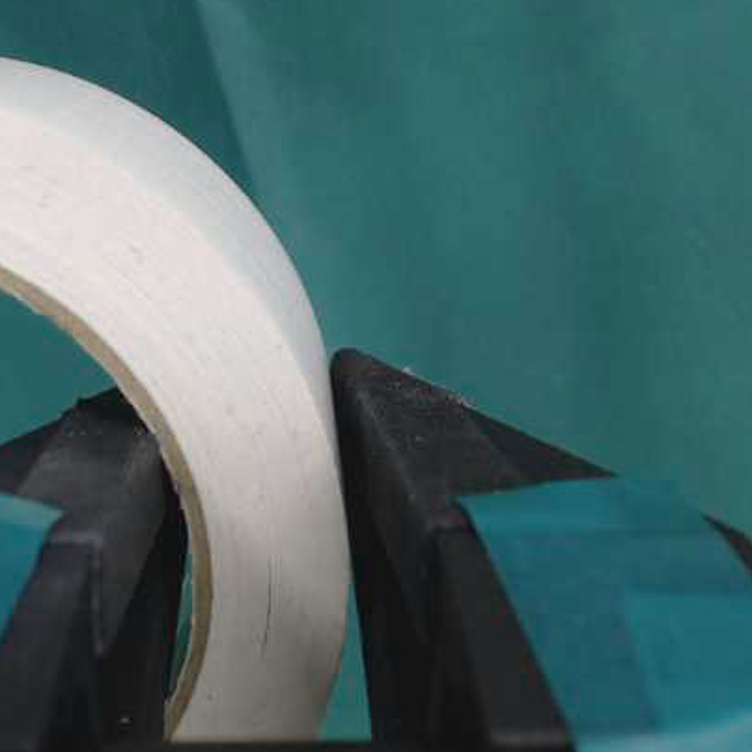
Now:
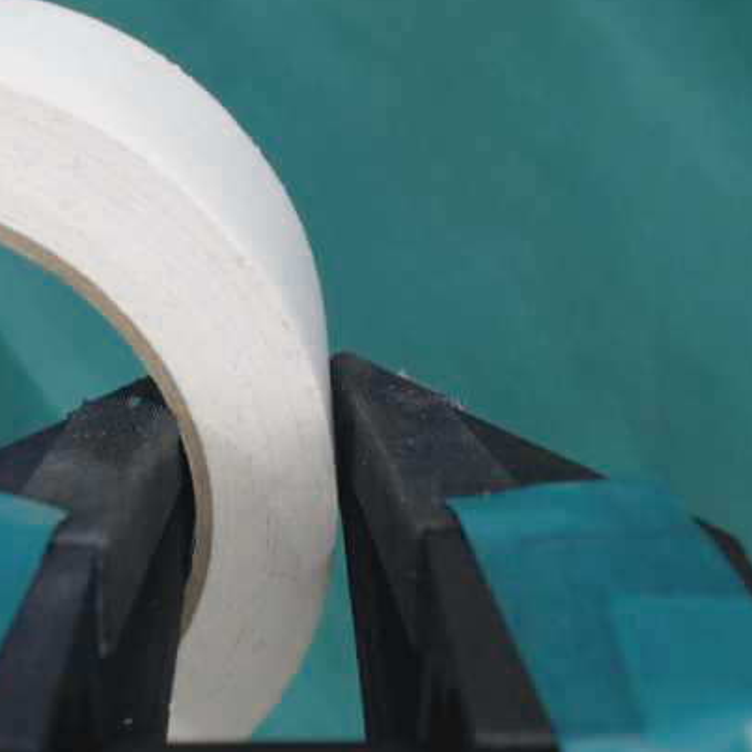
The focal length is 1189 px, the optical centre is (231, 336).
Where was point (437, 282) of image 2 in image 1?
[642, 368]
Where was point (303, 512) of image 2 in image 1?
moved
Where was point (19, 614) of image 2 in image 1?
on the gripper
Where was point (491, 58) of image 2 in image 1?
out of view
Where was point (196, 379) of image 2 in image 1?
moved
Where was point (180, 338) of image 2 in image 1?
moved
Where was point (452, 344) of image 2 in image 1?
[636, 427]
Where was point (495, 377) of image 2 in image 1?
[663, 467]
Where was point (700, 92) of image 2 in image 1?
out of view
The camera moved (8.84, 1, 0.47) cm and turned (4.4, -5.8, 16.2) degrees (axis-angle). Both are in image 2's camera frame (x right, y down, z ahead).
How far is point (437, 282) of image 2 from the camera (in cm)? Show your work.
Match in image 1: (642, 368)
Lens distortion: small
With the camera's turn undone = (642, 368) rotated by (-4.4, 5.8, -16.2) degrees = (786, 323)
Disparity in x = 786 - 437 = 349 px
Pixels from centre = 786 - 231 = 555 px
Depth = (focal length · move right - pixels from centre · move ahead) / disparity = (1189 · 8.84 - 555 · 0.47) / 349 = (10510.76 - 260.85) / 349 = 10249.91 / 349 = 29.4 cm
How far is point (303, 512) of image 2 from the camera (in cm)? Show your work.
Match in image 1: it moved, so can't triangulate
Depth by eye ≈ 12.8 cm
